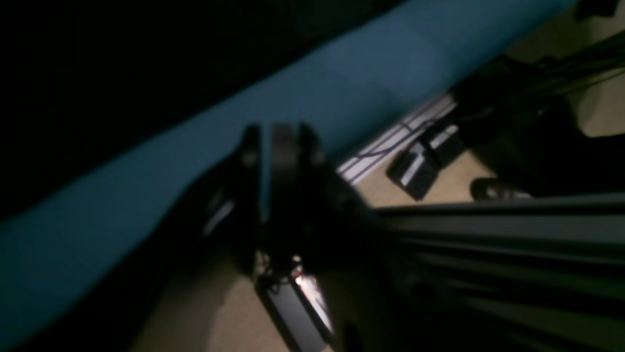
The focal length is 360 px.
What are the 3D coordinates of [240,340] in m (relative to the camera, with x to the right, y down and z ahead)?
(-0.183, 0.416, 0.887)

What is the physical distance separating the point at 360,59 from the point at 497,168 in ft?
3.73

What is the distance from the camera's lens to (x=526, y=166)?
1.15 meters

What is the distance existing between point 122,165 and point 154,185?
0.054 feet

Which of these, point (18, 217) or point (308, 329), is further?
point (308, 329)

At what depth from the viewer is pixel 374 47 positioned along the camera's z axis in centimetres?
19.3

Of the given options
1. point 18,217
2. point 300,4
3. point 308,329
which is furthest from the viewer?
point 308,329

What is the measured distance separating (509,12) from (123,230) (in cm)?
24.2

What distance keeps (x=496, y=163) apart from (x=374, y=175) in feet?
1.34

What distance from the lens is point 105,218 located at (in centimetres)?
14.8

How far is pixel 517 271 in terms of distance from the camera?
0.17 m

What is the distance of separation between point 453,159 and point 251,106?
107.4 cm

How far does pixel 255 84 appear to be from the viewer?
173 millimetres

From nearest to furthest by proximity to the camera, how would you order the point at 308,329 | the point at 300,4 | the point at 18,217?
the point at 18,217 < the point at 300,4 < the point at 308,329

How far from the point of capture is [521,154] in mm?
1153

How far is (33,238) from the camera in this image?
13.9cm

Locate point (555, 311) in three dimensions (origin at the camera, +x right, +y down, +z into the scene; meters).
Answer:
(0.105, 0.059, 0.164)

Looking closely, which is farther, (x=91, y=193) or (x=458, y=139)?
(x=458, y=139)

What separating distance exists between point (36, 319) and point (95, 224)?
1.75 inches

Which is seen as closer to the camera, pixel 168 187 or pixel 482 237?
pixel 168 187

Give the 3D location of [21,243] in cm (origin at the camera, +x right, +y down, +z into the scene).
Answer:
(-12.2, 2.8, 13.8)

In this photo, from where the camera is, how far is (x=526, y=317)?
17.8 centimetres

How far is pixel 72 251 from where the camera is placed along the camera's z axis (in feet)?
0.47
